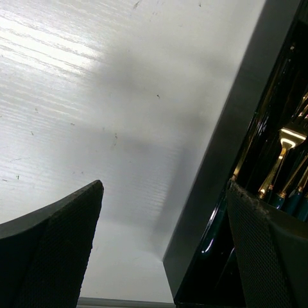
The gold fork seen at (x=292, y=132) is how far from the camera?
The depth is 20 cm.
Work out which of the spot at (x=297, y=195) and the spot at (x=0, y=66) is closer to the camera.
The spot at (x=0, y=66), it seems.
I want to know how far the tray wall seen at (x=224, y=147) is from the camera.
I'd estimate 20 cm.
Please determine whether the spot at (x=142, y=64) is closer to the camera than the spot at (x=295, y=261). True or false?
false
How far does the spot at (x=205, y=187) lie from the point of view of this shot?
Around 22 cm.
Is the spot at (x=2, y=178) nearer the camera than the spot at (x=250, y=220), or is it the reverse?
The spot at (x=250, y=220) is in front.
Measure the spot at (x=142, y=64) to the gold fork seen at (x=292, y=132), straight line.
About 14 cm, straight-line.
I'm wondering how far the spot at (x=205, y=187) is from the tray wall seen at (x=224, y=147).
Straight line: 4 cm.
